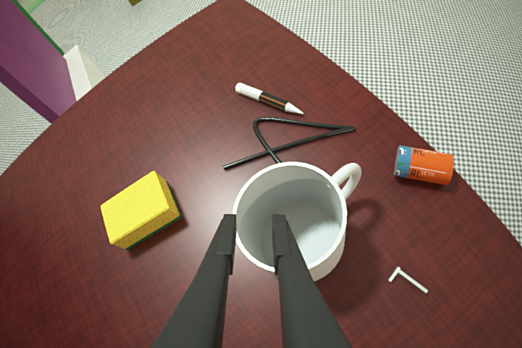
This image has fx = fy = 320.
the battery L-R distance from jaws: Right 17.2 cm
measured fingertip distance to the mug: 21.3 cm
the marker side-to-side offset relative to the gripper: Right 1.4 cm
left or right from the jaws to the sponge: Left
required lateral move for the hex key: Right
Vertical fingertip aim correction toward the hex key (wrist cam): Down
finger alignment to the surface at (314, 54): Right 8.3 cm / up 6.4 cm
